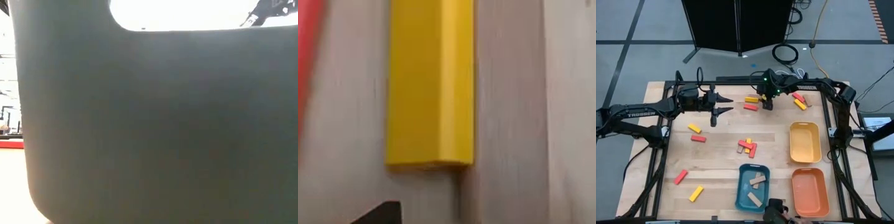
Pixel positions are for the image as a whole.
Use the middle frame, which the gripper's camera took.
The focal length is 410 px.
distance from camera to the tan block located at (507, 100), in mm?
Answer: It's 110 mm away.
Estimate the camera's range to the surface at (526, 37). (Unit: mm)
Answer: About 115 mm from the camera.
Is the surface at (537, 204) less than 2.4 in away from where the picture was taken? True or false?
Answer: false
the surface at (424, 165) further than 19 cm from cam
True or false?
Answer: false
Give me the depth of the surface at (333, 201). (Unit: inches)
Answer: I'd estimate 4 in.
